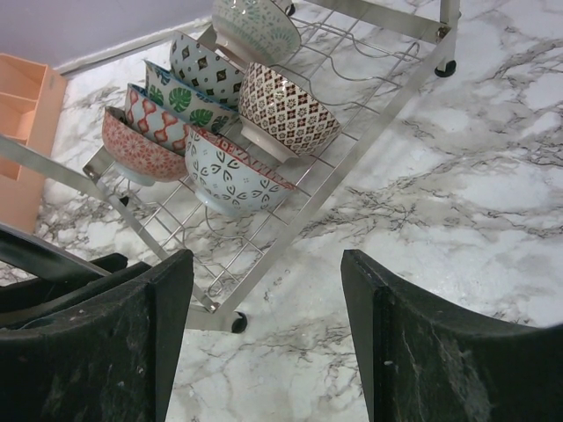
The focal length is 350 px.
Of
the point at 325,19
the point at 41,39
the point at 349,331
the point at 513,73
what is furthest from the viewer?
the point at 41,39

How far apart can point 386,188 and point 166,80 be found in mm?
257

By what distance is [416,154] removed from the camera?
0.383 m

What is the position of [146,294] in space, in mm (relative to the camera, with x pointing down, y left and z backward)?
(23, 38, -97)

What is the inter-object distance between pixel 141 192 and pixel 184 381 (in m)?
0.264

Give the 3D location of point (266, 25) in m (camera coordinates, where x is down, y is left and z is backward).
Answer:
(-0.202, 0.017, -0.370)

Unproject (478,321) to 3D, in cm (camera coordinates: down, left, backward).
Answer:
(2.3, -4.1, -7.2)

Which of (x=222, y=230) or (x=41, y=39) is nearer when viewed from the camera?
(x=222, y=230)

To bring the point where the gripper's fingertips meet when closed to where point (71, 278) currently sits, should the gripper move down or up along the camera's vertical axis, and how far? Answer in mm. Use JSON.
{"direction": "down", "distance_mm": 24}

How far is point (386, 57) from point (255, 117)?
0.754 feet

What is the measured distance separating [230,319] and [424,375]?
301mm

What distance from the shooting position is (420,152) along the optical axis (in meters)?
0.382

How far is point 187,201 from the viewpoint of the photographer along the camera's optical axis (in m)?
0.464

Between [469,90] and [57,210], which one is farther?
[57,210]

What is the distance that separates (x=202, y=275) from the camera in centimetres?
41.8

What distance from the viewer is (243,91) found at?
0.326 meters

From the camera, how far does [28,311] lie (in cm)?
18.8

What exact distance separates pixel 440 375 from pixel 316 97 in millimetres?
433

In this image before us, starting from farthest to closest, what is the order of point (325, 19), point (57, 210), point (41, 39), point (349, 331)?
point (41, 39)
point (57, 210)
point (325, 19)
point (349, 331)

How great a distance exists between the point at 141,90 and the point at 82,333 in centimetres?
37.3

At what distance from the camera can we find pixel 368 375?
4.33 inches

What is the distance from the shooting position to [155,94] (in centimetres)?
36.2

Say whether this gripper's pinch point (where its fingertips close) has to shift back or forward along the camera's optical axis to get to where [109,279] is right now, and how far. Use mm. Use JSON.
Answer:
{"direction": "forward", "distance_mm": 77}

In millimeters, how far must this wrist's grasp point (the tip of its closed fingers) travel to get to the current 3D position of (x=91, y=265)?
153

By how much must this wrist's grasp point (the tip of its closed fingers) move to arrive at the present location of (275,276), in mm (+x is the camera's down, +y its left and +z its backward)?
(53, 1, -238)

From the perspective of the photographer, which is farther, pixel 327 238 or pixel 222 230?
pixel 222 230

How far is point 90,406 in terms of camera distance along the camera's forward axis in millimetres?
70
